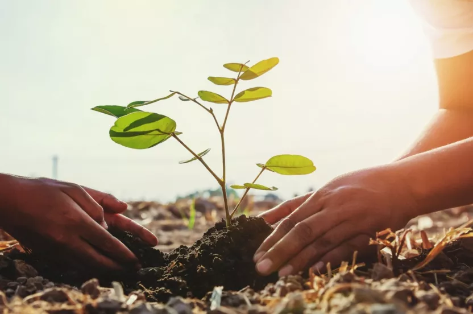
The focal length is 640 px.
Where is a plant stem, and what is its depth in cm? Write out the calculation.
Pixel: (223, 152)
Edges: (227, 226), (240, 66)
Size in the image = sqrt((240 - 227)**2 + (226 - 66)**2) = 161 px
Actual size ~ 16.6 cm
Distance = focal length * actual size / size in the image = 640 * 16.6 / 161 = 66.0 cm
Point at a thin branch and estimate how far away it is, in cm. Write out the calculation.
Pixel: (232, 98)
Edges: (221, 131), (247, 61)
Size in the image = sqrt((247 - 221)**2 + (131 - 61)**2) = 75 px
Actual size ~ 7.8 cm
Distance = focal length * actual size / size in the image = 640 * 7.8 / 75 = 66.6 cm
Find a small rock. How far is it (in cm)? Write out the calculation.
Pixel: (55, 296)
Edges: (41, 295), (70, 298)
Size in the image = sqrt((70 - 41)**2 + (298 - 295)**2) = 29 px
Actual size ~ 2.5 cm
Distance = focal length * actual size / size in the image = 640 * 2.5 / 29 = 55.2 cm
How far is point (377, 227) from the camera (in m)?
0.620
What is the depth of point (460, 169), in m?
0.656
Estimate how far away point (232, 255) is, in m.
0.656
